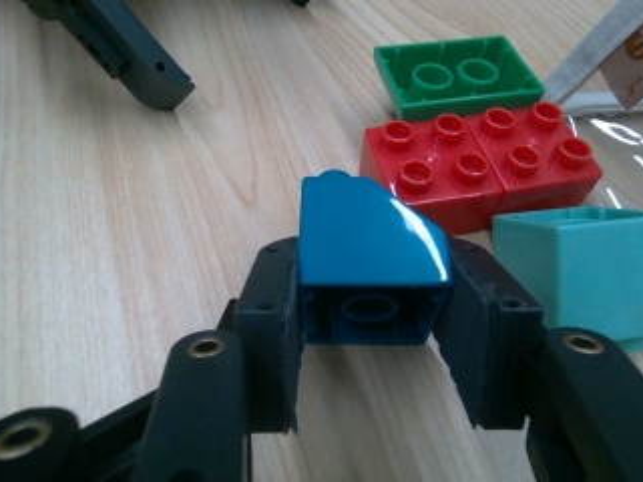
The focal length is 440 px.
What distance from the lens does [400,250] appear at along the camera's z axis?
3.24 inches

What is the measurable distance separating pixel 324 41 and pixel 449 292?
14.7cm

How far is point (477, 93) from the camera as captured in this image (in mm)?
140

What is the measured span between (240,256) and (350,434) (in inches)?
2.24

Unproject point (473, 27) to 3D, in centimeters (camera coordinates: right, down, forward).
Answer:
(6.9, -9.8, 19.7)

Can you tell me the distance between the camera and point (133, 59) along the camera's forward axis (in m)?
0.138

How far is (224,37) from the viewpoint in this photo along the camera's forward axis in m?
0.190

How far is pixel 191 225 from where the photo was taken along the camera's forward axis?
132 mm

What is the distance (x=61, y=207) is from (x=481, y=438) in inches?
5.29

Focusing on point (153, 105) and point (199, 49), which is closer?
point (153, 105)

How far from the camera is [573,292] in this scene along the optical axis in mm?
97

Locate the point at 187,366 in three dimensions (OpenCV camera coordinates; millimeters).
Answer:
(-19, 18, 62)

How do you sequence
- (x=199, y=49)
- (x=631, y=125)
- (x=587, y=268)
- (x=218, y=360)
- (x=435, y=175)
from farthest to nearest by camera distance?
(x=199, y=49)
(x=631, y=125)
(x=435, y=175)
(x=587, y=268)
(x=218, y=360)

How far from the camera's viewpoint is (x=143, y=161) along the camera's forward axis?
0.147m

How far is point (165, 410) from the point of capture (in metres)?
0.054

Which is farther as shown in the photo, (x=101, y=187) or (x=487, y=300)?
(x=101, y=187)

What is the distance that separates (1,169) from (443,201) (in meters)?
0.140
